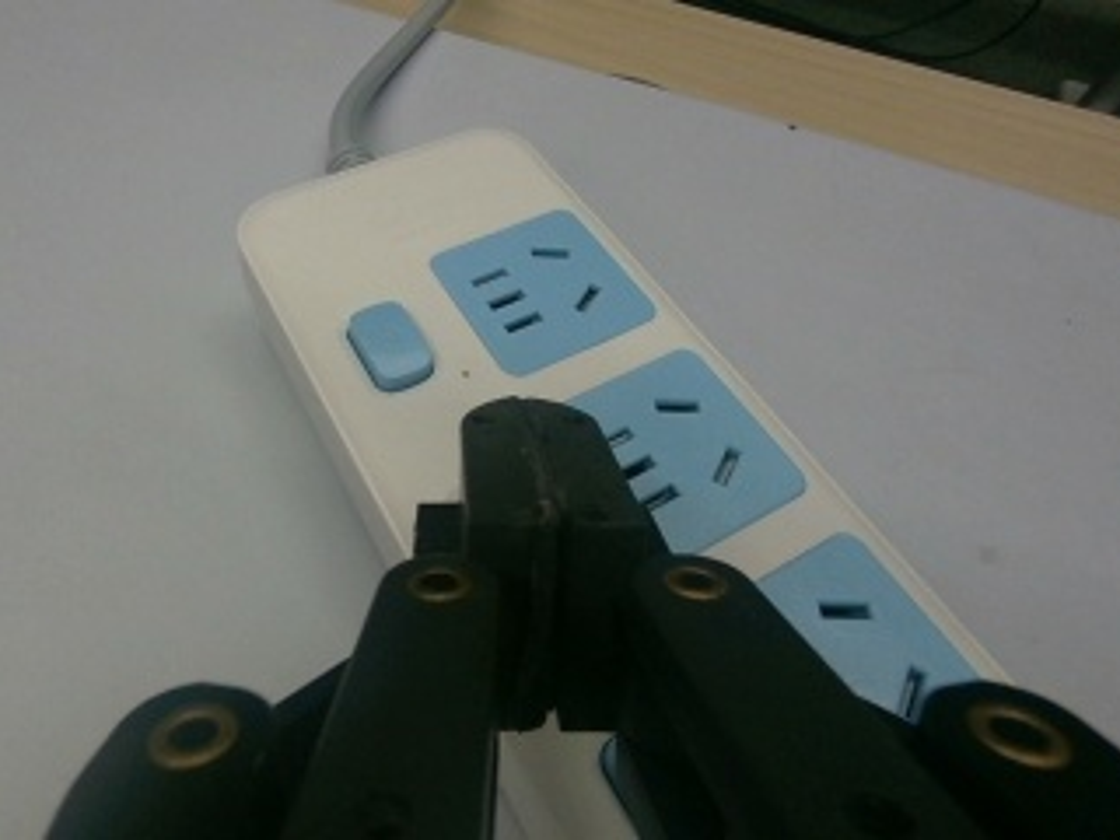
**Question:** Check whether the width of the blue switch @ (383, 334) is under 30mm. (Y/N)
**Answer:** Y

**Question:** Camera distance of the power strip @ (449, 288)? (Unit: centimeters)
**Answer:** 14.7cm

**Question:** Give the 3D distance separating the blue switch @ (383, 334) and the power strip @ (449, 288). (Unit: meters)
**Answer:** 0.018m

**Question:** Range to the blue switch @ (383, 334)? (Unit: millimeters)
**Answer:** 138mm

